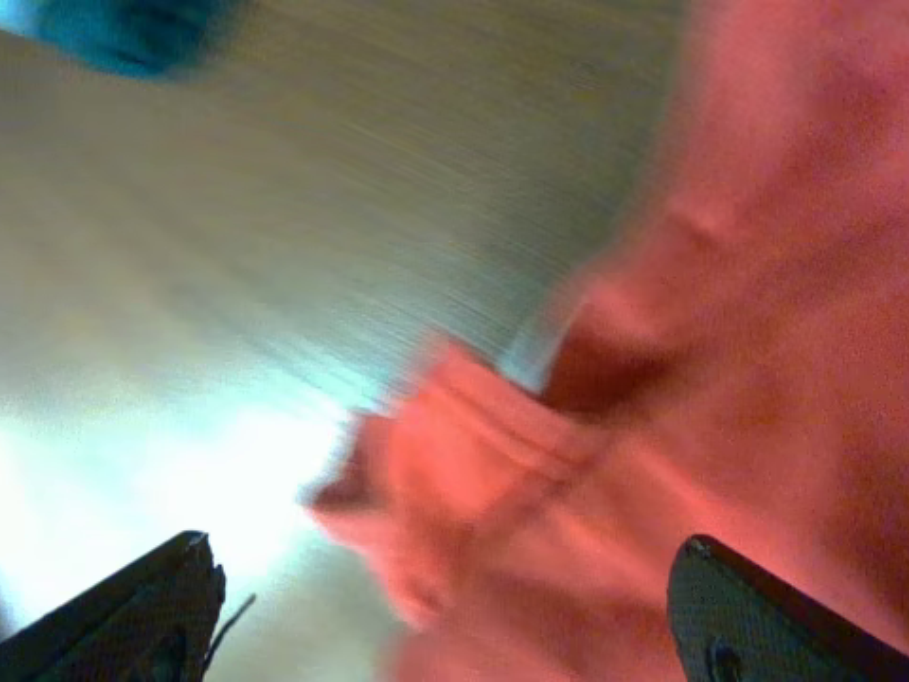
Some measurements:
### Is the cloth at (792,406) inside 140 millimetres of the manipulator's finger tips?
a: No
b: Yes
b

